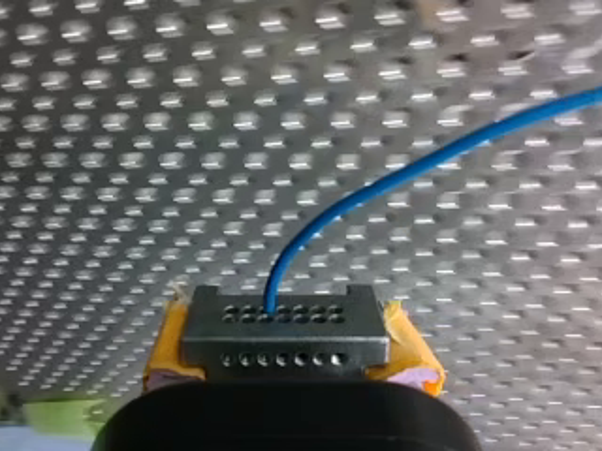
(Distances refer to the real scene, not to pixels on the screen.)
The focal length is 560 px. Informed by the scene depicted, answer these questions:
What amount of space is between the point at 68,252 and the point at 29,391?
0.193 metres

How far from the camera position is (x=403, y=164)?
0.761ft

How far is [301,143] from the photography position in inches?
9.25

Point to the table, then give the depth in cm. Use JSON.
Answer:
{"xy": [63, 141], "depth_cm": 25.9}

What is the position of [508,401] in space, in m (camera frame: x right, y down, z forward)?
(0.118, 0.100, 0.327)

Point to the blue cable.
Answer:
(439,155)

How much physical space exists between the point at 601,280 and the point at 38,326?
0.329 meters

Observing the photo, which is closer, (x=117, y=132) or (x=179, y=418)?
(x=179, y=418)

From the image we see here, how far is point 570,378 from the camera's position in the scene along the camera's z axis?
0.997ft

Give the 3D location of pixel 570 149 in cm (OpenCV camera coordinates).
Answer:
(10.0, -2.8, 21.6)

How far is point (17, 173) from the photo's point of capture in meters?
0.277

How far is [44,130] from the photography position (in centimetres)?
25.4

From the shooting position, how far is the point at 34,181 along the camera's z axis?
0.277 metres

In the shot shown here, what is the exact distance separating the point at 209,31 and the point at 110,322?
0.693ft

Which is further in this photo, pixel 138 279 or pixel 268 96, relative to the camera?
pixel 138 279

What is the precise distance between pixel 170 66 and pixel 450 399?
24.5 cm

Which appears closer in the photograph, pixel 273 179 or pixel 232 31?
pixel 232 31

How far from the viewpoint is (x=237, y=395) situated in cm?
8.3

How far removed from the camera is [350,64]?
20.9 centimetres
